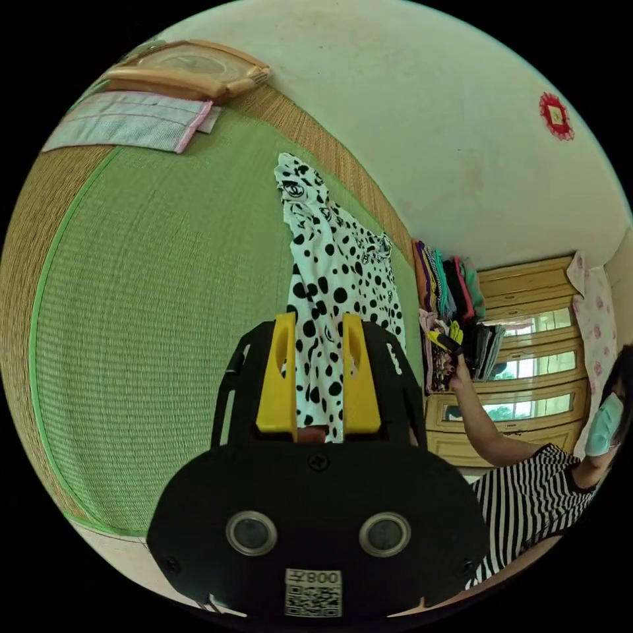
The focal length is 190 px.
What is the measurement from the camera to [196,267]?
7.56 inches

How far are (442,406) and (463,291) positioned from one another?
110.2cm

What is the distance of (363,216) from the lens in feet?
1.774

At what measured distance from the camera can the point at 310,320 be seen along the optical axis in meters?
0.299

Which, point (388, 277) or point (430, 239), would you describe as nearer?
point (388, 277)

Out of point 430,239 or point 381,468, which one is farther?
point 430,239

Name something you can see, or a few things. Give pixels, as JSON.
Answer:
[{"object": "folded pink-edged cloth", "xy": [128, 120]}, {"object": "wooden clock", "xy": [192, 66]}]

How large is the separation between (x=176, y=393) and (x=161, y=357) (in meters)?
0.042

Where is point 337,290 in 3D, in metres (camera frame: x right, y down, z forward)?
(0.037, -0.064, 0.360)

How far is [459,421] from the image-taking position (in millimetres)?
1294

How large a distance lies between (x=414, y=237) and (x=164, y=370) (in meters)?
1.341

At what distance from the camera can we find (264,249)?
0.268m

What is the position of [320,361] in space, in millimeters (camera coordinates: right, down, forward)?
(1, 63, 303)

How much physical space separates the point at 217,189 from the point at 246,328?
0.701ft

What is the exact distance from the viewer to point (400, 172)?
0.609 meters

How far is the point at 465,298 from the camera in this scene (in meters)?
1.070

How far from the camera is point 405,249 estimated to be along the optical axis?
0.878 meters
